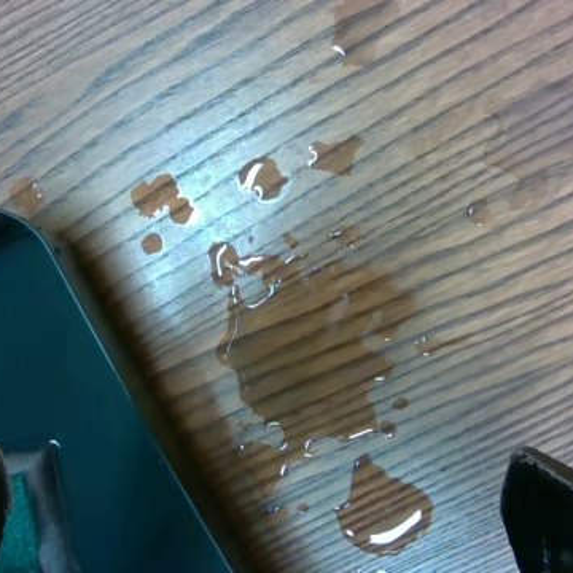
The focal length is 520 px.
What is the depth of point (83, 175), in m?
0.207
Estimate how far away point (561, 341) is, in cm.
20.7
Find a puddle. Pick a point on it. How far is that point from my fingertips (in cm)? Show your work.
Where the fingertips would meet: pixel (252, 474), depth ≈ 9.5 cm
Puddle: pixel (382, 516), depth ≈ 21.6 cm
Forward = object depth - fingertip depth = 21.6 - 9.5 = 12.1 cm
Right of the fingertips ≈ 5.5 cm
Down from the fingertips ≈ 6.3 cm
Distance = √(forward² + right² + down²) = √(12.1² + 5.5² + 6.3²) = 14.7 cm
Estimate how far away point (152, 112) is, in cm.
20.4
